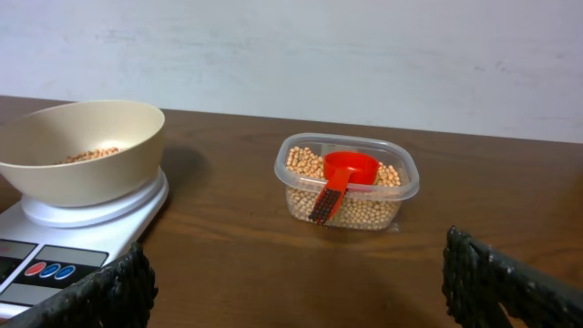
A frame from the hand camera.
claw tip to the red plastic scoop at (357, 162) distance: 290 millimetres
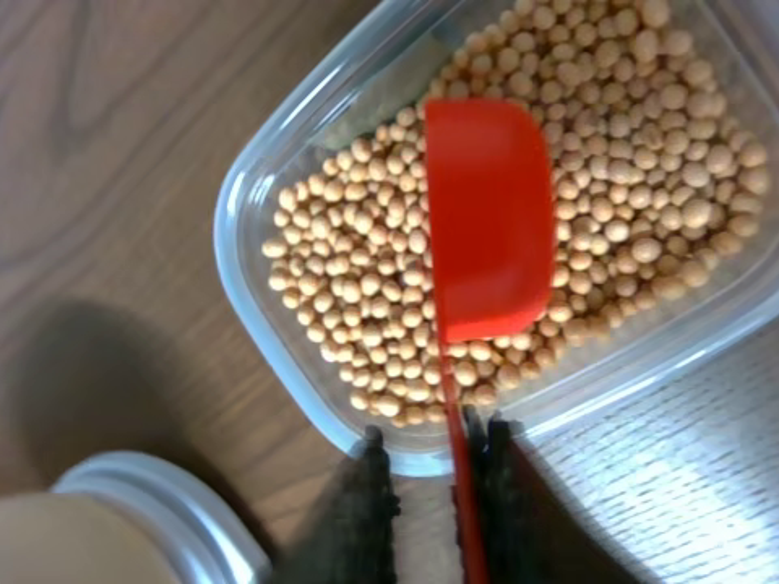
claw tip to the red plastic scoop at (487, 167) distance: 66 millimetres
